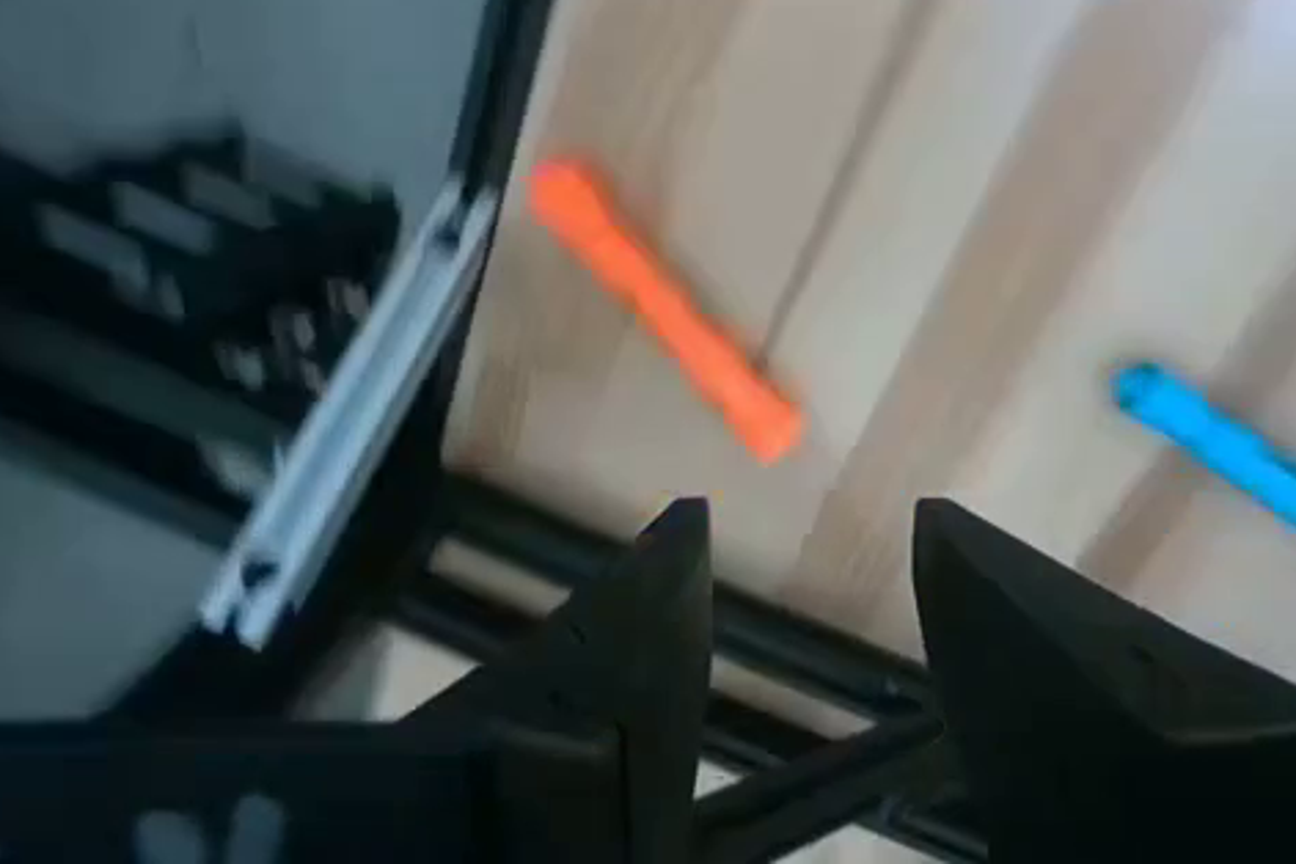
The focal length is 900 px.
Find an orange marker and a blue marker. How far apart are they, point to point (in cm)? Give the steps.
Orange marker: pixel (568, 202), depth ≈ 28.1 cm
Blue marker: pixel (1154, 394), depth ≈ 26.8 cm
Offset across the image ≈ 18.8 cm
Depth offset = 28.1 - 26.8 = 1.3 cm
Distance = sqrt(offset across the image^2 + depth offset^2) = sqrt(18.8^2 + 1.3^2) = 18.8 cm
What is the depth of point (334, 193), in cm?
30.3
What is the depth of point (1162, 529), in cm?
29.9
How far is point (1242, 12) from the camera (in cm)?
23.3
